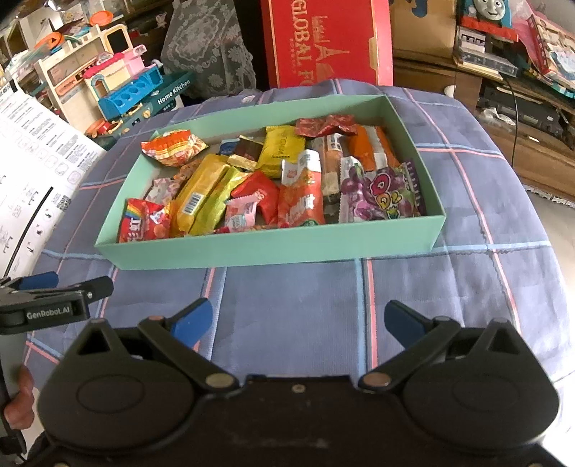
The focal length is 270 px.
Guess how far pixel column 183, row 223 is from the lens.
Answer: I'd say 31cm.
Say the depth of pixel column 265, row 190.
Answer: Depth: 31cm.
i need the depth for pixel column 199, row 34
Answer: Somewhere near 85cm.
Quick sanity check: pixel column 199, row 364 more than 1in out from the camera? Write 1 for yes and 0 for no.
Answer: 1
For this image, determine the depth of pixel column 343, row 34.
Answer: Approximately 54cm.
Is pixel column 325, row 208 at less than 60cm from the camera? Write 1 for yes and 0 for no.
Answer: 1
